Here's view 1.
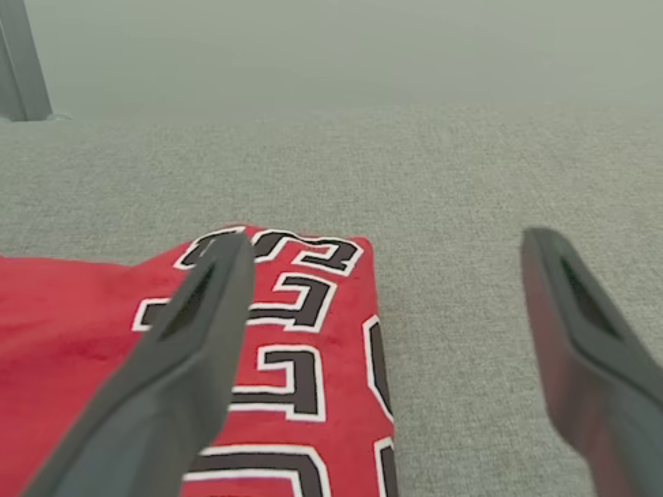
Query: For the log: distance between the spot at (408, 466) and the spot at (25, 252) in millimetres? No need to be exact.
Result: 208
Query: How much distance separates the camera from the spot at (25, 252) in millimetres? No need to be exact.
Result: 325
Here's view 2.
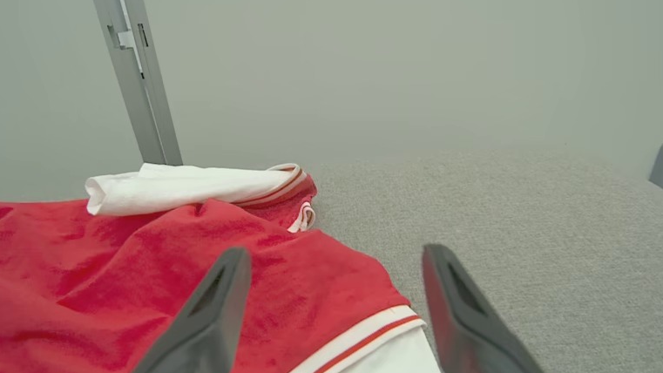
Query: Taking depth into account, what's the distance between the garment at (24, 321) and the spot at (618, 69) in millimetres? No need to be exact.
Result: 932
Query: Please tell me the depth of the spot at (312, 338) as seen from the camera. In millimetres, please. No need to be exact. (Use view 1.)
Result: 223
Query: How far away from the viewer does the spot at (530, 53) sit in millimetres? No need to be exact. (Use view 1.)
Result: 768
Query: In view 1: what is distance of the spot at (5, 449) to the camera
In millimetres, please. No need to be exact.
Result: 207
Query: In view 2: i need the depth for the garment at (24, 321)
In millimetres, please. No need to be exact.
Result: 231
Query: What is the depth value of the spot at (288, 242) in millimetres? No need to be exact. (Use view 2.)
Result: 259
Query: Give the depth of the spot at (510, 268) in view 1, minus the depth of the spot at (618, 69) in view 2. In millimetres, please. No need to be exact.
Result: -475
